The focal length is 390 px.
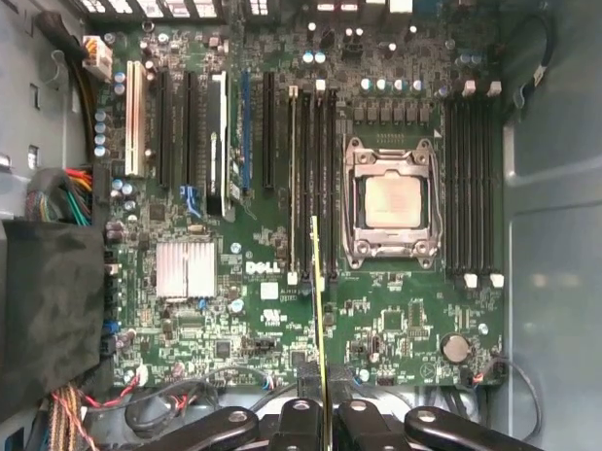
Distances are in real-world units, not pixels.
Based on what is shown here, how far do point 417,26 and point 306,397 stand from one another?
0.297m

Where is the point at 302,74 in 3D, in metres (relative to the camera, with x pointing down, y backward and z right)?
(-0.119, -0.306, 0.002)

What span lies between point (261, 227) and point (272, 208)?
0.018 meters

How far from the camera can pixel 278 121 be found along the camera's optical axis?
30.4 centimetres

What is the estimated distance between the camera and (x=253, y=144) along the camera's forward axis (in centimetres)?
30.4

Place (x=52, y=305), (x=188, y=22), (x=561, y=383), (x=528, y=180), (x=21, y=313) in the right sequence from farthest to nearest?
(x=188, y=22) → (x=528, y=180) → (x=561, y=383) → (x=52, y=305) → (x=21, y=313)

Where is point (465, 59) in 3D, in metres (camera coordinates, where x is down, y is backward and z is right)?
(-0.130, -0.304, 0.129)

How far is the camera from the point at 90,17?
11.59 inches

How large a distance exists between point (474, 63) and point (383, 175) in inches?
4.55

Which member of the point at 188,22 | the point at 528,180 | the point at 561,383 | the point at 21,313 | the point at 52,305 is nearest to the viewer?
the point at 21,313

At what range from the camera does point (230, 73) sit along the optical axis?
23.4 cm

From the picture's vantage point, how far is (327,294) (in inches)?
11.82

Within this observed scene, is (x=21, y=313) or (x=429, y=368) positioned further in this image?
(x=429, y=368)

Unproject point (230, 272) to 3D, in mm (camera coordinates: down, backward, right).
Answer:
(37, -299, -54)

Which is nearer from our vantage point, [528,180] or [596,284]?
[596,284]

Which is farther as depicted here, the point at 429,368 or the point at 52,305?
the point at 429,368

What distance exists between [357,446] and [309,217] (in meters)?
0.215

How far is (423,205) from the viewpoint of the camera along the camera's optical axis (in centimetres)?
30.3

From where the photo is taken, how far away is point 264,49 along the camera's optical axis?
0.307 meters

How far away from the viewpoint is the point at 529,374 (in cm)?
27.6

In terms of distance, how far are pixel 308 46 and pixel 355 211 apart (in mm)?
137

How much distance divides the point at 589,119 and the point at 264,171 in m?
0.210

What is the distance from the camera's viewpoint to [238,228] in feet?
0.986
